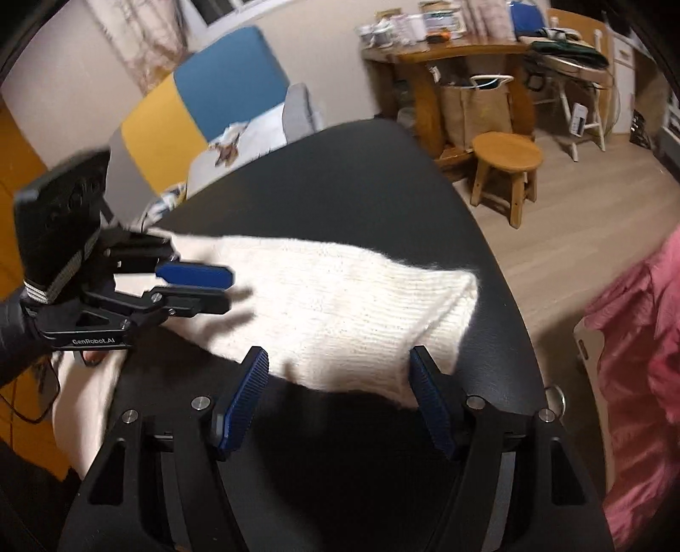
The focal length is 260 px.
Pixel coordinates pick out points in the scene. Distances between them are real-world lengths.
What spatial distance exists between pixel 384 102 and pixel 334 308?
1.247 metres

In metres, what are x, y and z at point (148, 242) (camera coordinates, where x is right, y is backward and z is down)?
(-0.145, -0.163, -0.032)

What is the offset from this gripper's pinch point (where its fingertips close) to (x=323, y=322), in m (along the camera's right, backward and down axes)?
(-0.009, -0.040, -0.010)

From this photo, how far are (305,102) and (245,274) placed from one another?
1.968ft

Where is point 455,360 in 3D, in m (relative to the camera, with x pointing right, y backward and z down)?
(0.067, -0.129, 0.043)

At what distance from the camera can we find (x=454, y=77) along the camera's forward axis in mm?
606

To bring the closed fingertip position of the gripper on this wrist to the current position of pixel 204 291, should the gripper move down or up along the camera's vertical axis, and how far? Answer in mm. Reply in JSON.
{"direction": "up", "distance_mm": 31}

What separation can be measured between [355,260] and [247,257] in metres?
0.109

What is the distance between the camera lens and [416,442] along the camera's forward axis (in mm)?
115

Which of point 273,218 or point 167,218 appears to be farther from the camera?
point 167,218

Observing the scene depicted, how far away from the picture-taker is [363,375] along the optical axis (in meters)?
0.142

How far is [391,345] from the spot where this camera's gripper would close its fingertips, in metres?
0.034

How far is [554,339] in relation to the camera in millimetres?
503

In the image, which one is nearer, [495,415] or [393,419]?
[495,415]

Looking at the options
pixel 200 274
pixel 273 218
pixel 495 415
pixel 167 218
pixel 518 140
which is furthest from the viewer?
pixel 518 140

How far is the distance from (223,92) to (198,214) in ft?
2.448

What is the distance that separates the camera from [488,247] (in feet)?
0.548

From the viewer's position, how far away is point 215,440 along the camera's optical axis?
0.061m

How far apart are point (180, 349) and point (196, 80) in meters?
1.049

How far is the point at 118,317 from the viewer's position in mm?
107

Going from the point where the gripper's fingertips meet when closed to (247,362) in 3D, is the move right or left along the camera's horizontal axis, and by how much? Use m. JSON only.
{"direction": "left", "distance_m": 0.037}

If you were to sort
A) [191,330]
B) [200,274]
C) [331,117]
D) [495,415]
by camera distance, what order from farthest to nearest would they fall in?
[331,117] > [191,330] > [200,274] > [495,415]

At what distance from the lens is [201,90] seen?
0.710m

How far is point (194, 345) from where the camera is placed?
0.689ft

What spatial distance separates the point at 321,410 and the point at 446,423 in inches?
3.68

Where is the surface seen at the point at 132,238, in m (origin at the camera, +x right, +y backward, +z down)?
(-0.159, -0.158, -0.035)

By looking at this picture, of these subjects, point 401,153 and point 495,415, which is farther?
point 401,153
